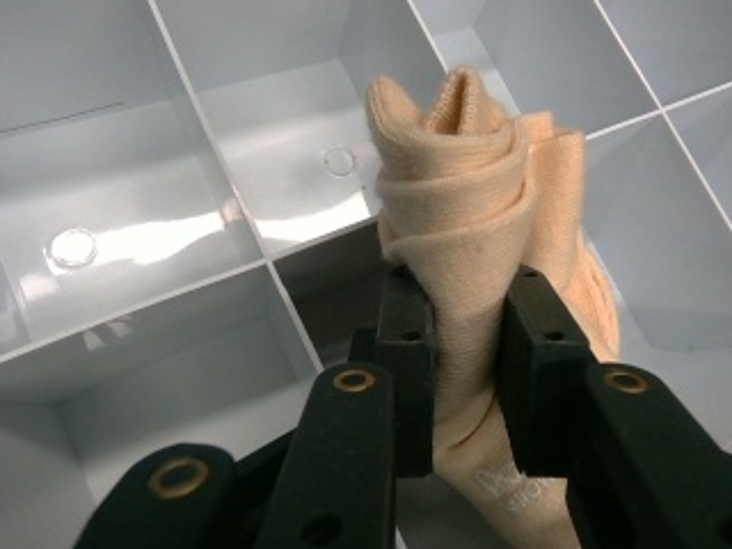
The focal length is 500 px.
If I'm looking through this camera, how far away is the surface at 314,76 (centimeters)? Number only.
18.2
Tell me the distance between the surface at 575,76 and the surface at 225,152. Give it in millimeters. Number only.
121
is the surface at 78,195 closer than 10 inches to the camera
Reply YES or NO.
YES.
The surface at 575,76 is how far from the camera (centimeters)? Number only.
16.4
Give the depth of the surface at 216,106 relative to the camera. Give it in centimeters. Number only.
17.2
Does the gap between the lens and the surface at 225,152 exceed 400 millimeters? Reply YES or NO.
NO.
